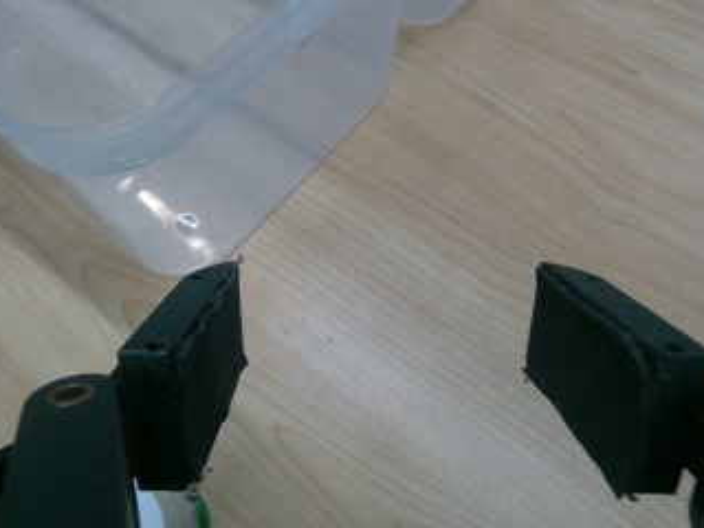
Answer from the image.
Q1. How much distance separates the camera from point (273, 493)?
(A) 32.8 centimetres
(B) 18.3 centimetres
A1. (B) 18.3 centimetres

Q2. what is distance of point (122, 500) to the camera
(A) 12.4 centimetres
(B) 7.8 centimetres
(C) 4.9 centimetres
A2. (C) 4.9 centimetres

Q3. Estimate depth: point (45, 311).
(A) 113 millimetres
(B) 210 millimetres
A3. (B) 210 millimetres

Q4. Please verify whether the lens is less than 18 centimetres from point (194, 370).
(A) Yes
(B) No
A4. (A) Yes

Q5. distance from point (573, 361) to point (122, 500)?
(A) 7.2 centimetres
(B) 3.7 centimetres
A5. (A) 7.2 centimetres

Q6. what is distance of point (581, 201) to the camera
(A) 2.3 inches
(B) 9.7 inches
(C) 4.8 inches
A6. (B) 9.7 inches

